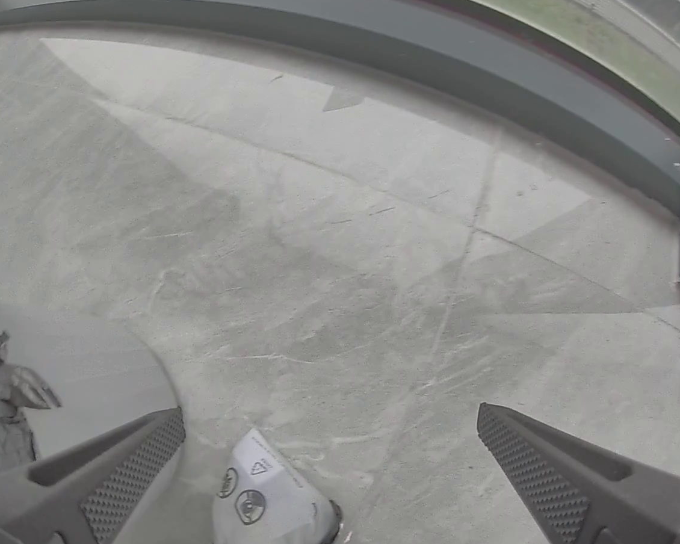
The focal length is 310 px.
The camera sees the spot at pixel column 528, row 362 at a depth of 23.8 centimeters.
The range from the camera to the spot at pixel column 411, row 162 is 26.0 centimeters.
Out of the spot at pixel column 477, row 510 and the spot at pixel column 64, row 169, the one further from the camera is the spot at pixel column 64, row 169.
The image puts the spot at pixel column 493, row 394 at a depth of 23.6 centimeters.
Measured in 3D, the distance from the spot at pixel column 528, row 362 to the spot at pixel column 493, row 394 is 4.1 centimeters.
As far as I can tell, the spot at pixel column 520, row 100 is 23.7 centimeters from the camera.
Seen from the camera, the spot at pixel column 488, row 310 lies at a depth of 24.4 centimeters.
